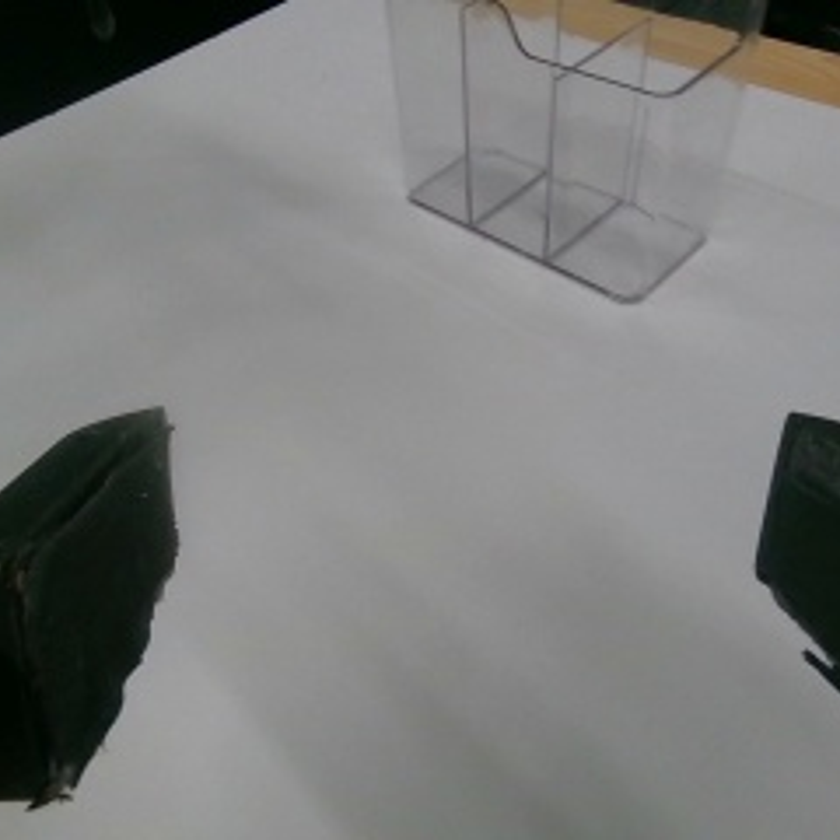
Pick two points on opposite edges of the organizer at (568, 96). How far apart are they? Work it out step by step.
Physical size ≈ 13.1 cm
Edge pixels: (404, 150), (726, 150)
Size in pixels = 726 - 404 = 322 px
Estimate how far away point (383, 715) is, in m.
0.206
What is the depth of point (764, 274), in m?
0.301
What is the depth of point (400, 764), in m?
0.198
